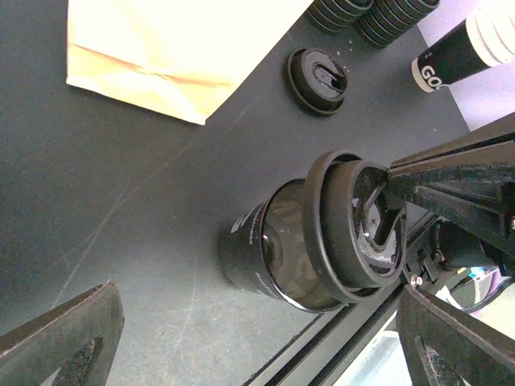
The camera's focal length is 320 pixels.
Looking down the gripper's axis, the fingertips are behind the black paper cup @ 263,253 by 3 inches.
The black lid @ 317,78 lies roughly 13 inches from the fingertips.
